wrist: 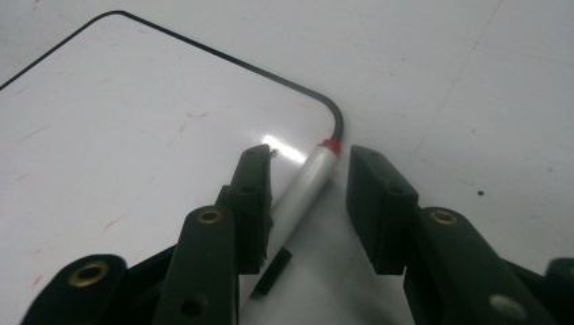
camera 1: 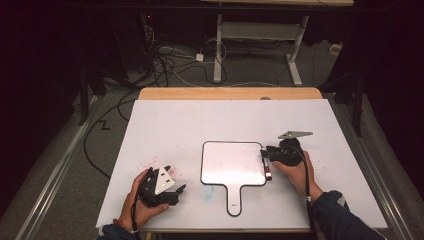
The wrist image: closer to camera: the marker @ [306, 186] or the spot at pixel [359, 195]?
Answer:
The spot at pixel [359, 195].
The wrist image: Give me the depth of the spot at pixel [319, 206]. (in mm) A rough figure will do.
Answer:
114 millimetres.
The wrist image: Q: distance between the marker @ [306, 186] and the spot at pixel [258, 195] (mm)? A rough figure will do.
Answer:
41 millimetres.
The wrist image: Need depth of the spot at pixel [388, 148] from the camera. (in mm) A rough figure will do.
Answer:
122 millimetres.
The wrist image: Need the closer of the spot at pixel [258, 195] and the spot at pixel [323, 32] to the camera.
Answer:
The spot at pixel [258, 195].
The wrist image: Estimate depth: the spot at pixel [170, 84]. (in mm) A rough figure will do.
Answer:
161 millimetres.
